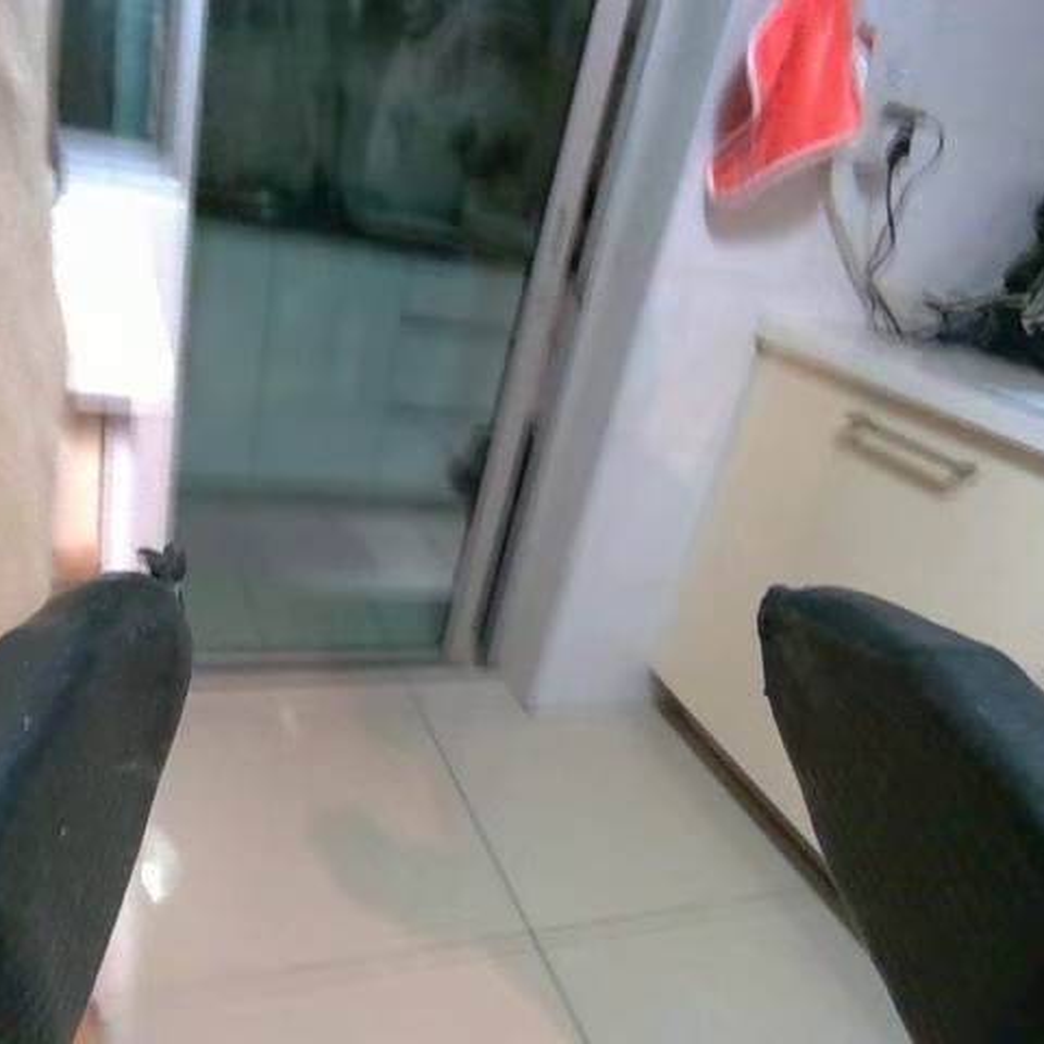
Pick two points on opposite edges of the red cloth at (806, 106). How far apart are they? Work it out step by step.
True span ≈ 15.9 cm
Endpoints: (740, 85), (860, 124)
Span in pixels = sqrt((860 - 740)^2 + (124 - 85)^2) = 126 px
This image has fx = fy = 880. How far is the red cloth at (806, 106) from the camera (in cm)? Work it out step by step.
Distance = focal length * true span / span in pixels = 880 * 15.9 / 126 = 111.0 cm
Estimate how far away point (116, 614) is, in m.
0.082
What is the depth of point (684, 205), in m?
1.169
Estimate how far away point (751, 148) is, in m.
1.111
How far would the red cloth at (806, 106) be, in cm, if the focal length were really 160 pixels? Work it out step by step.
Distance = focal length * true span / span in pixels = 160 * 15.9 / 126 = 20.2 cm
